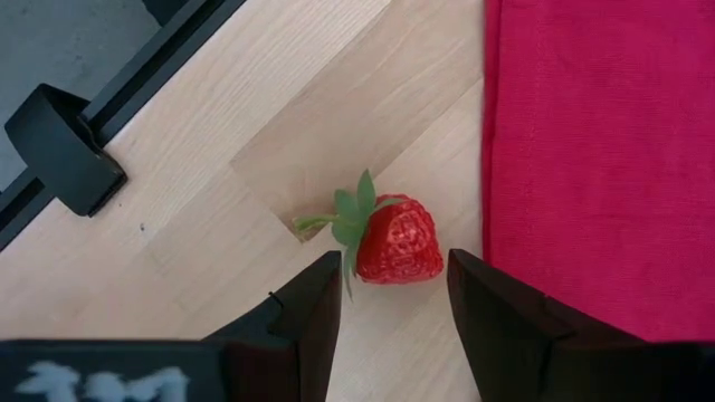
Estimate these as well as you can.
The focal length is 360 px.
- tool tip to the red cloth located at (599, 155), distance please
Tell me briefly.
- The separation between the fingertips and the red cloth located at (599, 155) measures 8.6 cm.
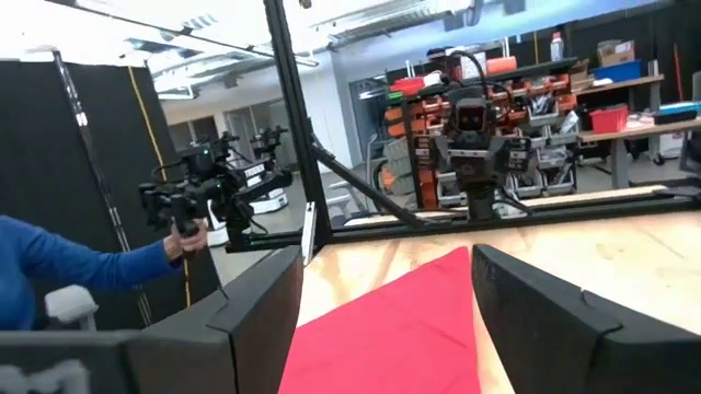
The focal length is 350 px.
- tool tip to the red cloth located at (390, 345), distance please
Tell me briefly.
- The separation between the fingertips and the red cloth located at (390, 345) measures 34.9 cm.
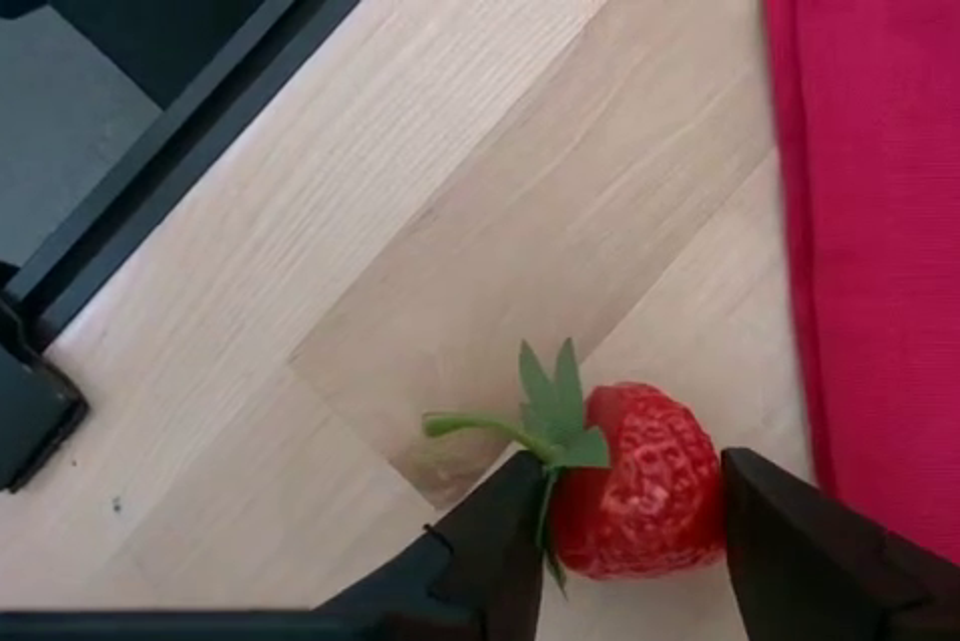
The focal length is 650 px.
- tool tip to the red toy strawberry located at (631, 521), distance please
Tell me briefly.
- The separation between the fingertips and the red toy strawberry located at (631, 521) measures 1.9 cm.
